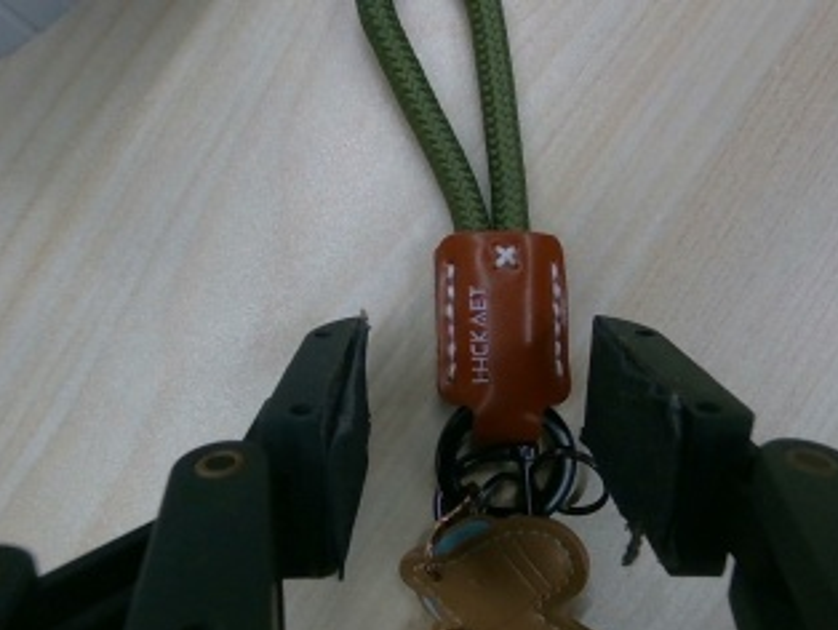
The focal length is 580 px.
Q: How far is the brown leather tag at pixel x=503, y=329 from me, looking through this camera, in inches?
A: 4.1 inches
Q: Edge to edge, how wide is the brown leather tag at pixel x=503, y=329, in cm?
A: 2.4 centimeters
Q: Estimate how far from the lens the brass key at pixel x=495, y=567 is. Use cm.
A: 10.4 centimeters
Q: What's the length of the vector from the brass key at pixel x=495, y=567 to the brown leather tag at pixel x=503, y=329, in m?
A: 0.043 meters
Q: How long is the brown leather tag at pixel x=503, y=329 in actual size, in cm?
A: 3.9 centimeters
